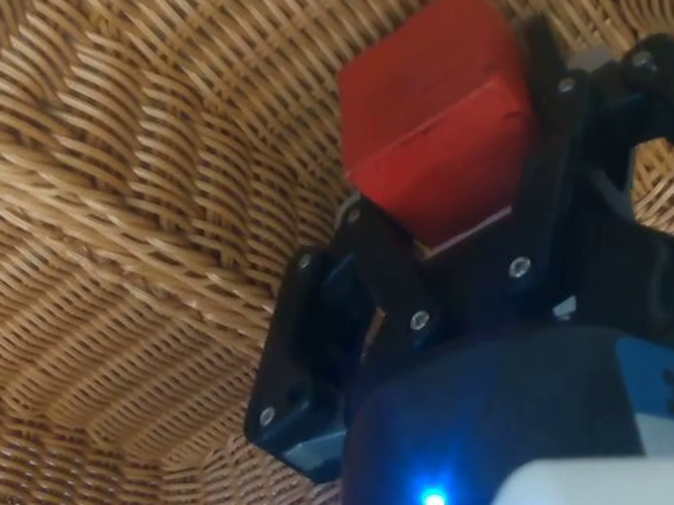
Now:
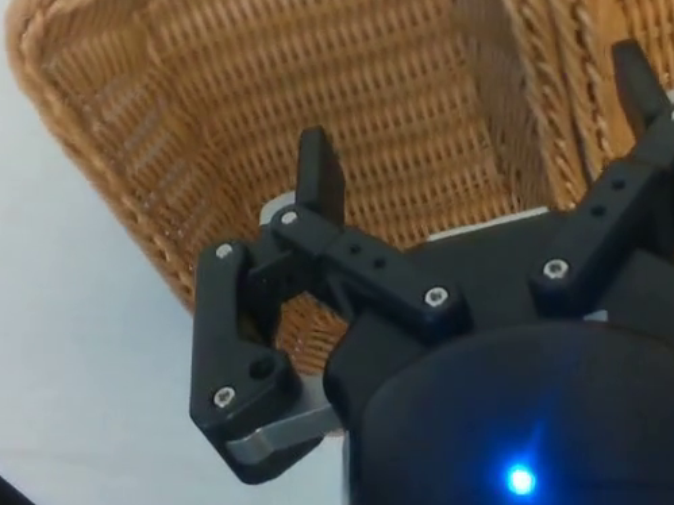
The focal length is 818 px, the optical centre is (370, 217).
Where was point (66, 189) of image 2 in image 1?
out of view
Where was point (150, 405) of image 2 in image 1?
out of view
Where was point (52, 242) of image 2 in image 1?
out of view
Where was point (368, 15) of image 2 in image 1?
out of view
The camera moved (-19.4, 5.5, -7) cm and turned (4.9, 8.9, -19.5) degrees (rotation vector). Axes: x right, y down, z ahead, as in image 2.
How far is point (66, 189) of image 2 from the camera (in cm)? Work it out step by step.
Same point in image 1: out of view, so can't triangulate
Depth by eye ≈ 43.4 cm
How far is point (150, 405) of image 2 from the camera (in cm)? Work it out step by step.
Same point in image 1: out of view, so can't triangulate
Depth by eye ≈ 56.4 cm
